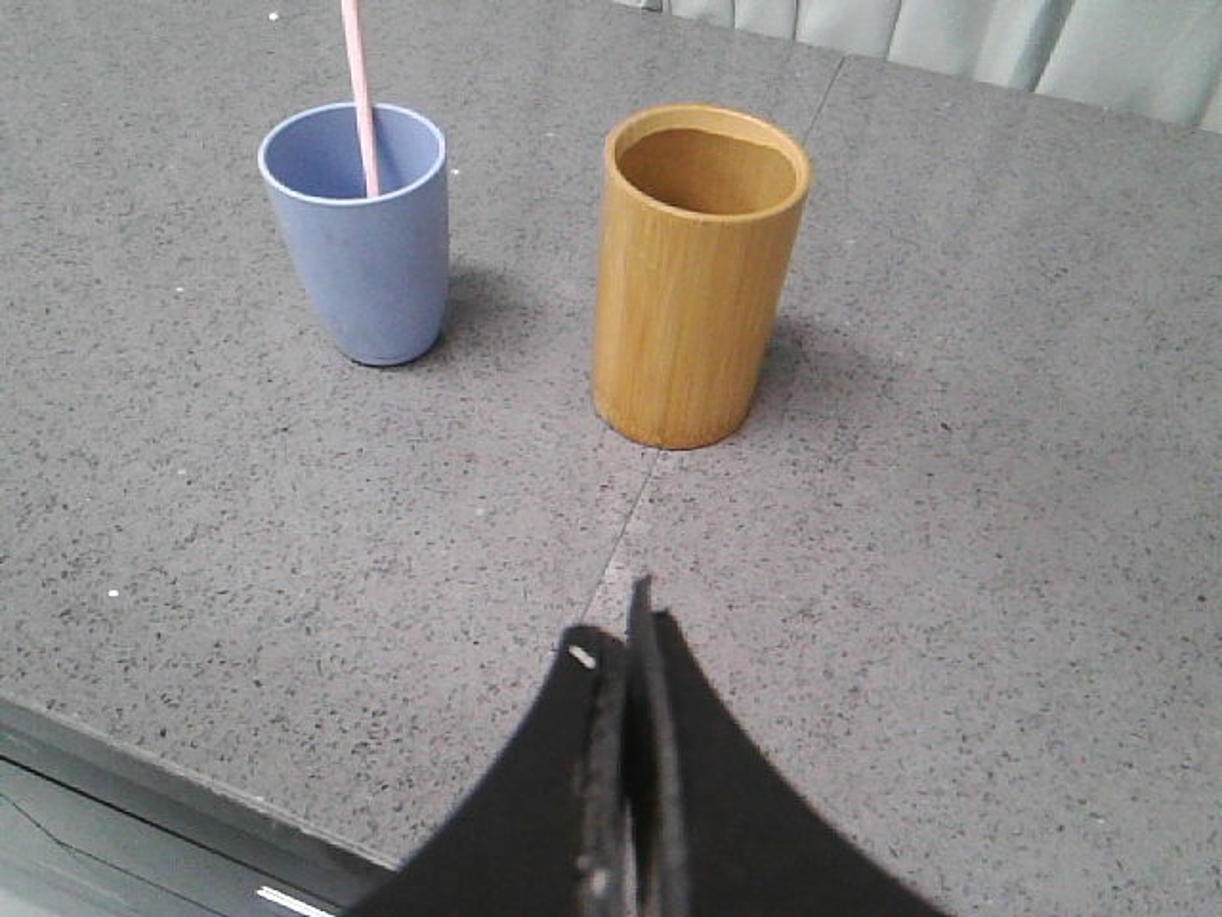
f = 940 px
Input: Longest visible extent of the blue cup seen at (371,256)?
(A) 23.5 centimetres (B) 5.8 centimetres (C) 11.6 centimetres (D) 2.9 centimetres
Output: (C)
